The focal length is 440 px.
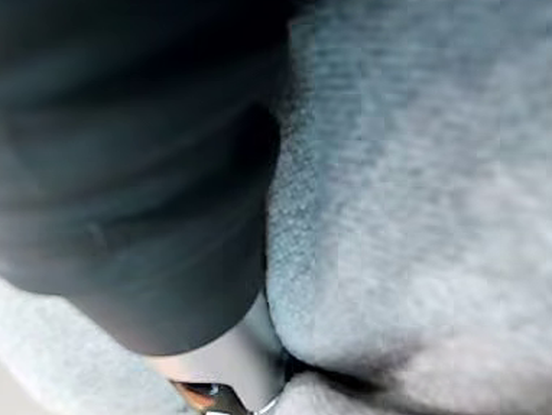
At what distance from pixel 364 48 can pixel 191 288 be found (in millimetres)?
46

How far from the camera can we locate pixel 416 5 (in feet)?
0.213

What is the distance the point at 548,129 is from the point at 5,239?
0.282 feet

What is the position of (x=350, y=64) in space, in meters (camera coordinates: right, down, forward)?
(0.011, -0.021, 0.065)

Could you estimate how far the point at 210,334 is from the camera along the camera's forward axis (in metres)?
0.078

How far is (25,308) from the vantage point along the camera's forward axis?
112 millimetres

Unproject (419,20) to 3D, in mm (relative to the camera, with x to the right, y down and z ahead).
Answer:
(21, -26, 62)

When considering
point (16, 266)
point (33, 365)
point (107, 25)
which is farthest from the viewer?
point (33, 365)

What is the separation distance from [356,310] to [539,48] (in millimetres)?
53

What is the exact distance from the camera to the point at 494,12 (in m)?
0.073

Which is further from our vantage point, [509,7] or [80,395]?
[80,395]

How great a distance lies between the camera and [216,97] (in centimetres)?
5.4

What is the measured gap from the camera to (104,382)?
0.117 meters

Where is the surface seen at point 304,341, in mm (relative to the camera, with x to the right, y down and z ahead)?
(5, 25, 81)

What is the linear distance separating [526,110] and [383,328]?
0.045 m

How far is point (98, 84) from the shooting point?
0.155ft

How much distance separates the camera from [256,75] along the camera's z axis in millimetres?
57

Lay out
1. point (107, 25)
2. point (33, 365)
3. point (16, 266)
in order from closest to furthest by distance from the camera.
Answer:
point (107, 25) < point (16, 266) < point (33, 365)

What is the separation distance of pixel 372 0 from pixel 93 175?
0.043 meters

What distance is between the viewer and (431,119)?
83 millimetres

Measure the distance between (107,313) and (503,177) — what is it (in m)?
0.073

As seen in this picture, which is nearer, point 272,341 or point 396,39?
point 396,39

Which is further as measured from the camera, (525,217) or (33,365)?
(33,365)
